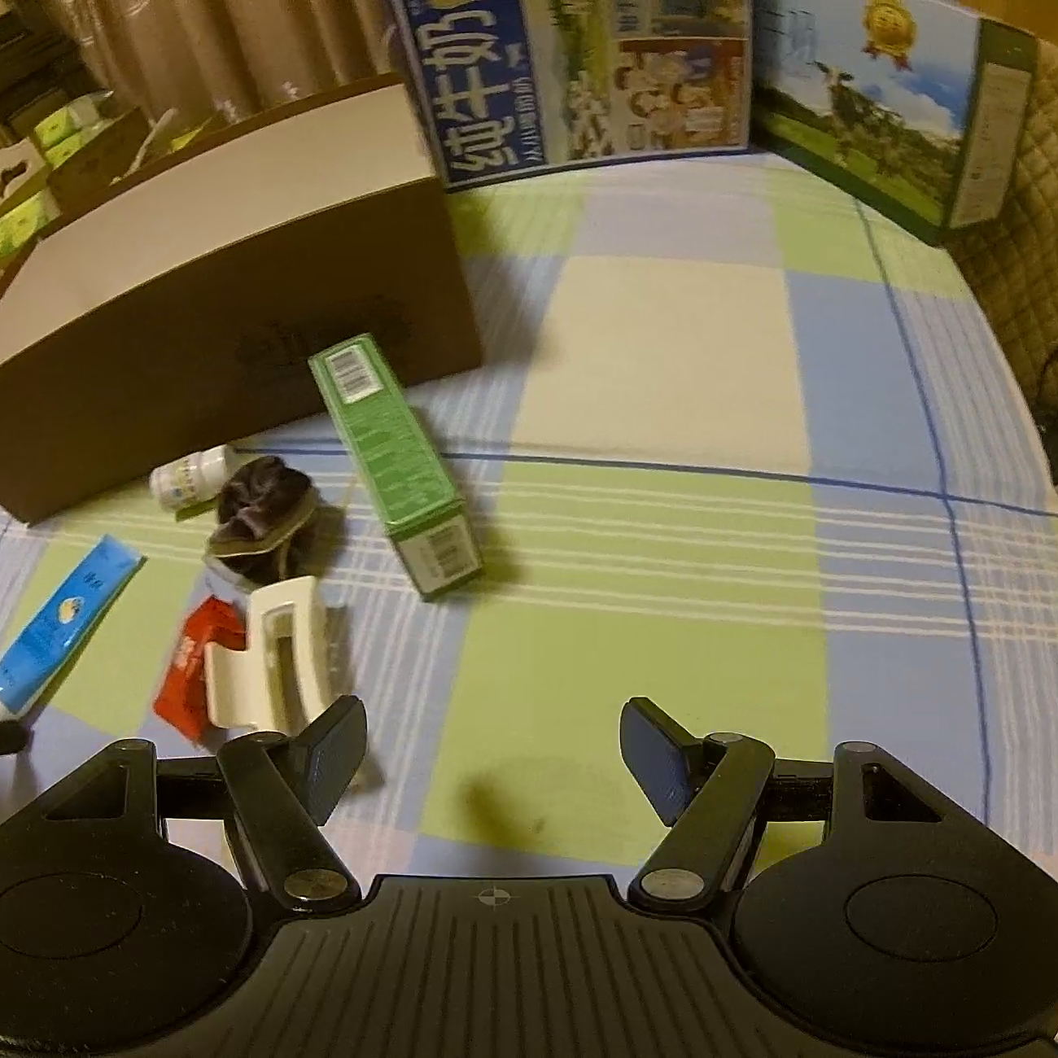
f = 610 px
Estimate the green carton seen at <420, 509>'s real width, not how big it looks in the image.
30 mm

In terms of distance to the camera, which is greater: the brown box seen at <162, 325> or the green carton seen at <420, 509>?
the brown box

